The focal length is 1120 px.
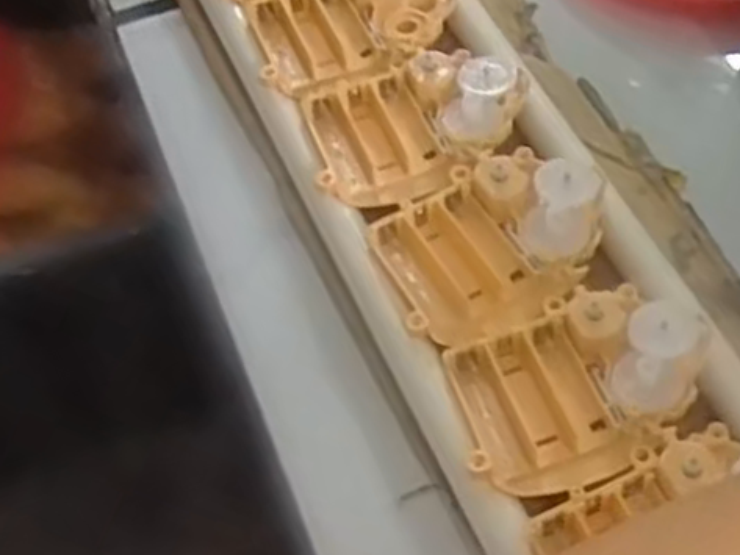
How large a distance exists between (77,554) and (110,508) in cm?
4.4

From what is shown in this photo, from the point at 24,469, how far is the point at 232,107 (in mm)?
346

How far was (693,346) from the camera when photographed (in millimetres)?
422

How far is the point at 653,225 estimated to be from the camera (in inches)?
19.48

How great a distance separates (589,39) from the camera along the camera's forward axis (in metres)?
0.58

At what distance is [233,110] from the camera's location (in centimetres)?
55.1

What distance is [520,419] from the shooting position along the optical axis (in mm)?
423

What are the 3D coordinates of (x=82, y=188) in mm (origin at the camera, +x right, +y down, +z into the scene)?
(-206, -66, 842)

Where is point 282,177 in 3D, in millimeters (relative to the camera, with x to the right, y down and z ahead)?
(-39, -47, 529)

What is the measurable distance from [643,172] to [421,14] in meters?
0.14

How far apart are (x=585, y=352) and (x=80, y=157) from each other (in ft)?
1.72

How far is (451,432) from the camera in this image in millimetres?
424

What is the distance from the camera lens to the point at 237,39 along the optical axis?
56.3 cm

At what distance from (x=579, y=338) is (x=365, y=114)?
156 mm

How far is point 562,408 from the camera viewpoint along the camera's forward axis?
1.389 ft

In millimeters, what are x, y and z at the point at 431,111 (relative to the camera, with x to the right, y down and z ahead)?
(29, -77, 513)

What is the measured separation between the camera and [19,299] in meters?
0.67

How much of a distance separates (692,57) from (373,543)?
306 millimetres
